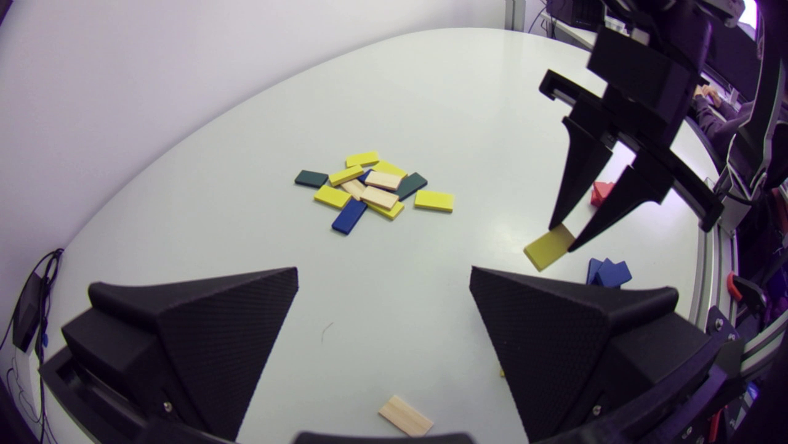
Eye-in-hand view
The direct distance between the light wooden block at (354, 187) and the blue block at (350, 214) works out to 4.1 cm.
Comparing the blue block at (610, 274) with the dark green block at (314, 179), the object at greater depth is the dark green block.
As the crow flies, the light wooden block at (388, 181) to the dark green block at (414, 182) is 3.0 cm.
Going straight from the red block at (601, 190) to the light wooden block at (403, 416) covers 31.0 cm.
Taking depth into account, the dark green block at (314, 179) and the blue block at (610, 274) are 35.3 cm apart.
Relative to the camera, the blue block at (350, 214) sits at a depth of 30.2 cm.
